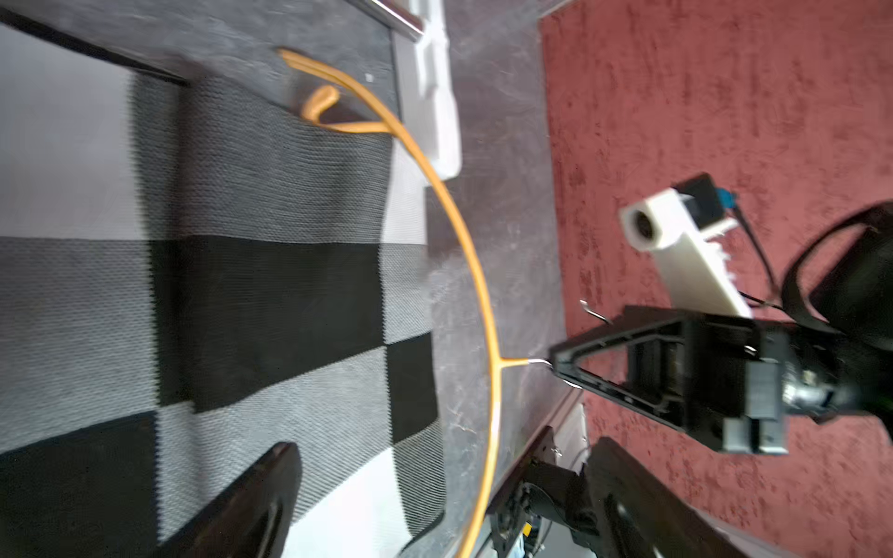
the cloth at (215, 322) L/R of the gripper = left
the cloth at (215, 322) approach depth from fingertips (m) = 0.073
